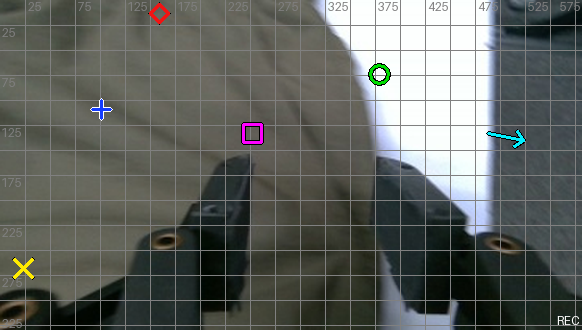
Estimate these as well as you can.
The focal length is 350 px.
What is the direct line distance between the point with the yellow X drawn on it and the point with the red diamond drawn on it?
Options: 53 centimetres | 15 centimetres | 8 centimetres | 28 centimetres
15 centimetres
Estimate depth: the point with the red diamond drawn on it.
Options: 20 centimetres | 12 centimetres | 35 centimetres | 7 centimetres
20 centimetres
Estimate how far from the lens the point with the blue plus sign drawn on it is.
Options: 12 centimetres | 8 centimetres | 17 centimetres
17 centimetres
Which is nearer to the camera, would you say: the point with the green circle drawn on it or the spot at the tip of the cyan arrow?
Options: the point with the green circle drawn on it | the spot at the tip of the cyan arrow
the point with the green circle drawn on it
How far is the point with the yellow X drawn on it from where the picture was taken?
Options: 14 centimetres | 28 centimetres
14 centimetres
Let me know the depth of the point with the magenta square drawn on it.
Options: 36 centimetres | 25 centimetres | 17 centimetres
17 centimetres
